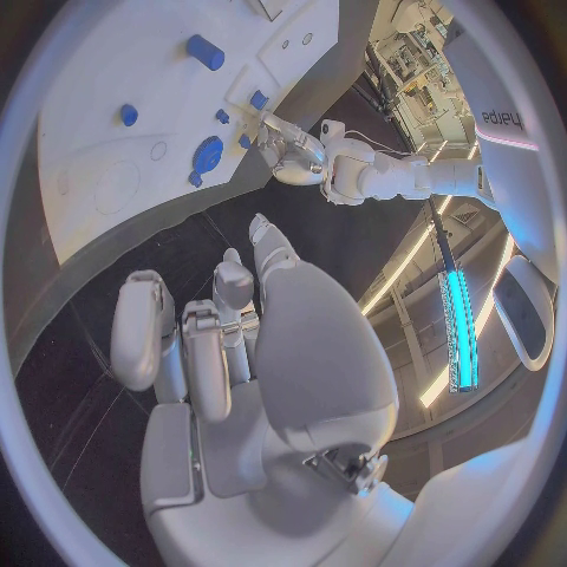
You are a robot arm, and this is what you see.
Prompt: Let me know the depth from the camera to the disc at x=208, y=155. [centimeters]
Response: 21.5 cm

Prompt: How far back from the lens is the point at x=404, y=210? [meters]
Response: 1.121 m

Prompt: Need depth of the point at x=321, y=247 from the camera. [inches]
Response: 46.0 in

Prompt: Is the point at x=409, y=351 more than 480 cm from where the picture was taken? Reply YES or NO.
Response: NO

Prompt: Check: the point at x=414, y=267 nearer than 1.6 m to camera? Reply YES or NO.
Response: NO

